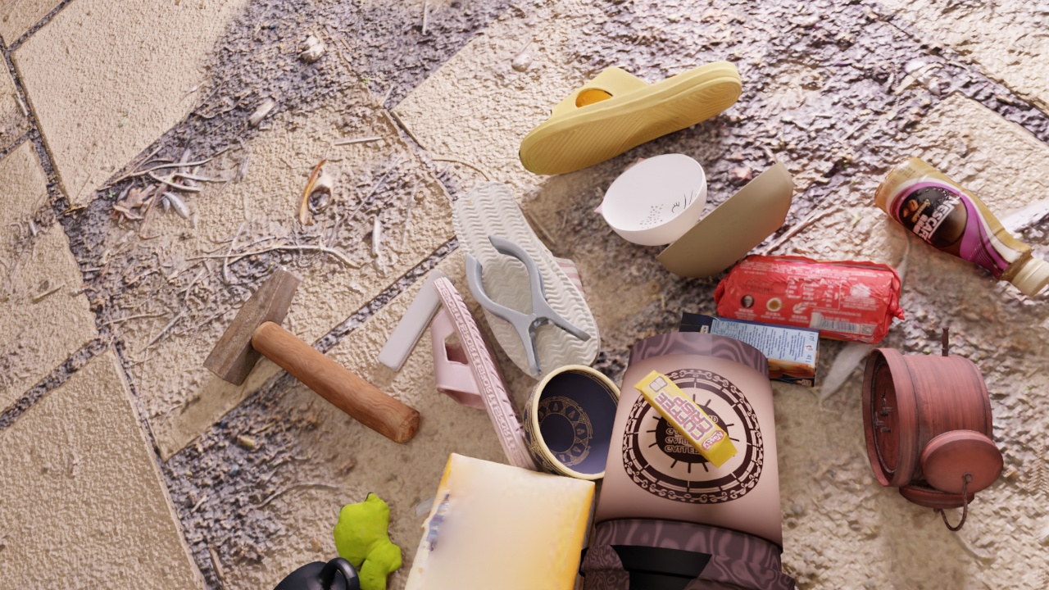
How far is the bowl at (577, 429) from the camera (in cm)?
75.1
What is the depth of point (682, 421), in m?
0.590
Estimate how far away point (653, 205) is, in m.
0.792
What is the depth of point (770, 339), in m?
0.711
